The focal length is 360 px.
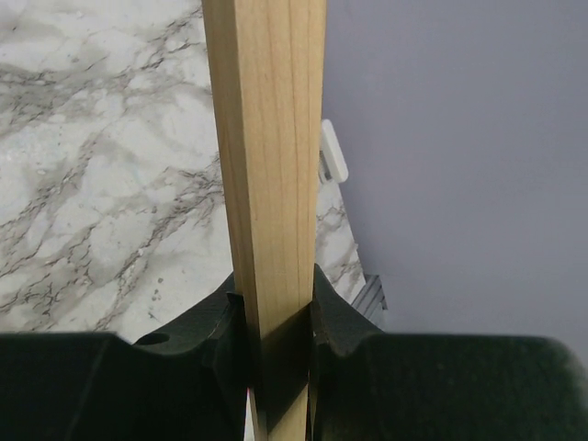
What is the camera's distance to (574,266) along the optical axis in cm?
54.2

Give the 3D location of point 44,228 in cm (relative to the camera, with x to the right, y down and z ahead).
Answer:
(-20.4, 0.3, 28.8)

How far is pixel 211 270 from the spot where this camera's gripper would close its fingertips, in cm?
29.2

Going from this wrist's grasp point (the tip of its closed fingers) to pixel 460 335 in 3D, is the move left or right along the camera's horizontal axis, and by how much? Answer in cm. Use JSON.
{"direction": "right", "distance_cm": 2.2}

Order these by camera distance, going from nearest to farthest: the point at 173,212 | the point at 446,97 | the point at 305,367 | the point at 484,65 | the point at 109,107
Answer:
the point at 305,367 → the point at 109,107 → the point at 173,212 → the point at 484,65 → the point at 446,97

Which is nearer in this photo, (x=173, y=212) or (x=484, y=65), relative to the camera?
(x=173, y=212)

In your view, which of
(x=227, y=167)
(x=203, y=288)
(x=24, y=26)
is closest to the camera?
(x=227, y=167)

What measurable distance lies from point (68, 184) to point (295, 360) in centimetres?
28.4

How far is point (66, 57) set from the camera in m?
0.302

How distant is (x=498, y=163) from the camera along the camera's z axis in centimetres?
53.0

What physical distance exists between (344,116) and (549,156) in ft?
1.022

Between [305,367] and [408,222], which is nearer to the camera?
[305,367]

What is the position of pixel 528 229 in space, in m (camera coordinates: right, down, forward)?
(0.359, 0.007, 0.553)

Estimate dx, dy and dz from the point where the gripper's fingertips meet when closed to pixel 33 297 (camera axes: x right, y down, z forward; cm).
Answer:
(-20.2, 3.8, 13.3)

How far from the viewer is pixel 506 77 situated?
0.474 m

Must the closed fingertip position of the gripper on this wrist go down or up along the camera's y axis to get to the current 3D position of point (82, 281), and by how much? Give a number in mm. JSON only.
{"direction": "down", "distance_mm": 30}

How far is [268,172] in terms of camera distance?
7.2 centimetres

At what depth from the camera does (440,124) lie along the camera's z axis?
54.6 centimetres

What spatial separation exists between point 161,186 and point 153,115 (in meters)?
0.072

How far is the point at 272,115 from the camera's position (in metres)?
0.066

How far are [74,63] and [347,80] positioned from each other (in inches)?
15.86

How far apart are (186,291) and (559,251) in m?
0.543

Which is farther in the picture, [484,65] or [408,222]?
[408,222]

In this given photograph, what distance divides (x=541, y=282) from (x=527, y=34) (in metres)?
0.376

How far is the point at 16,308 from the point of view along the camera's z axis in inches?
10.75

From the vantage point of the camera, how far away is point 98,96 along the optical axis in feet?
1.058

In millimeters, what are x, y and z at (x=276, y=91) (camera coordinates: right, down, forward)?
(-4, -24, 64)
